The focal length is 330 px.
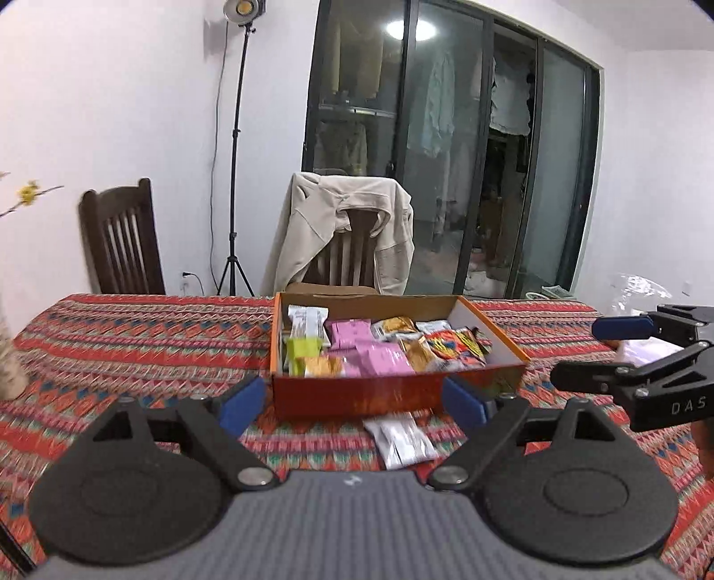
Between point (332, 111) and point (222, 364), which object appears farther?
point (332, 111)

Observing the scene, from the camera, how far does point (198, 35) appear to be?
41.61 inches

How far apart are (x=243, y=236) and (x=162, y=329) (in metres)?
1.330

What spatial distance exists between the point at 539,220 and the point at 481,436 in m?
2.650

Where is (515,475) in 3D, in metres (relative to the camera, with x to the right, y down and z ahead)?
(0.032, 0.036, 0.055)

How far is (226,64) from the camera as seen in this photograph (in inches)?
51.54

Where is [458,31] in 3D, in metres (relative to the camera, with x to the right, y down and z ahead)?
(0.703, -1.807, 1.637)

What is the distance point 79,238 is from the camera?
0.592 m

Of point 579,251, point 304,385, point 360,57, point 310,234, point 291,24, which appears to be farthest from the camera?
point 579,251

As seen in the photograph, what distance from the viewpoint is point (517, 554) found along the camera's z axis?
0.117ft

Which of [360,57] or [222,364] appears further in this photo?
[360,57]

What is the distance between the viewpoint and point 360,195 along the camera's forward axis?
1.238 metres

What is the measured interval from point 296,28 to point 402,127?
0.896m

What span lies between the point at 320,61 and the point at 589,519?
2.084 meters

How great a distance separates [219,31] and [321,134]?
3.037ft

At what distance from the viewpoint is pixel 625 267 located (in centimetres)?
201.4

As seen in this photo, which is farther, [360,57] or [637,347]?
[360,57]

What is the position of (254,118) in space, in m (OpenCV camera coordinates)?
(-0.526, -0.944, 1.515)

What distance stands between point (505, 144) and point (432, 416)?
3106 mm

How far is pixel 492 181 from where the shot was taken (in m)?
2.894

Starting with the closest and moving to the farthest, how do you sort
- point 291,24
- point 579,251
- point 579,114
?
point 291,24, point 579,114, point 579,251

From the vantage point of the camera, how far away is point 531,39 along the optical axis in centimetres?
164.8

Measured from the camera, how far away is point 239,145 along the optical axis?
1534 millimetres
